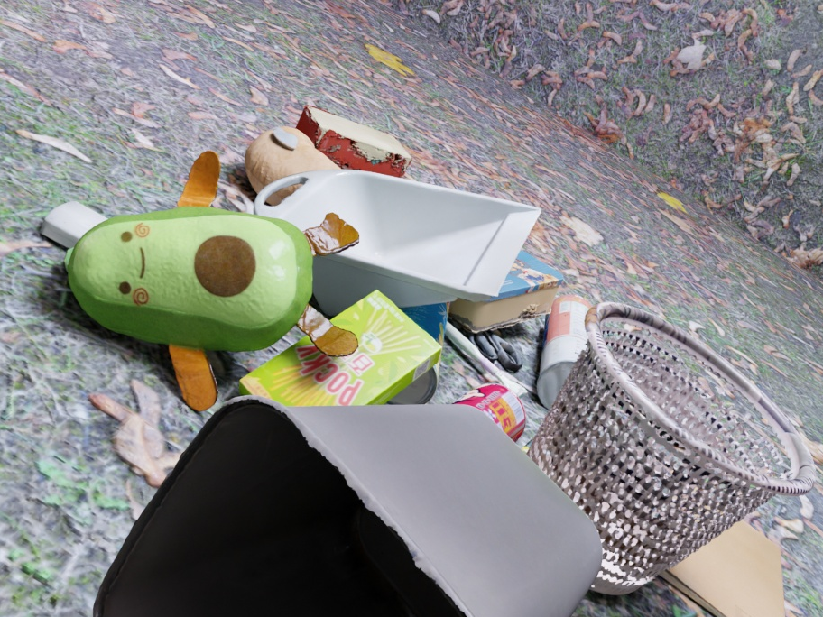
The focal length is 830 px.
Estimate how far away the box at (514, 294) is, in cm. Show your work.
Edge pixels: (468, 330), (552, 267)
True size across the line of sight ≈ 13.1 cm
Apparent size = √((552 − 468)² + (330 − 267)²) = 105 px
Depth = focal length × true size ÷ apparent size = 830 × 13.1 ÷ 105 = 103.6 cm
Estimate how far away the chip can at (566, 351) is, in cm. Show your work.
Edge pixels: (569, 294), (549, 408)
True size across the line of sight ≈ 14.4 cm
Apparent size = √((569 − 549)² + (408 − 294)²) = 116 px
Depth = focal length × true size ÷ apparent size = 830 × 14.4 ÷ 116 = 103.0 cm
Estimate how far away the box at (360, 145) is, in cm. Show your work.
Edge pixels: (296, 125), (408, 165)
True size across the line of sight ≈ 17.6 cm
Apparent size = √((408 − 296)² + (165 − 125)²) = 119 px
Depth = focal length × true size ÷ apparent size = 830 × 17.6 ÷ 119 = 122.8 cm
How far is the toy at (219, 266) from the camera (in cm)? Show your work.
Edge pixels: (94, 320), (349, 223)
True size across the line of sight ≈ 22.5 cm
Apparent size = √((349 − 94)² + (320 − 223)²) = 273 px
Depth = focal length × true size ÷ apparent size = 830 × 22.5 ÷ 273 = 68.4 cm
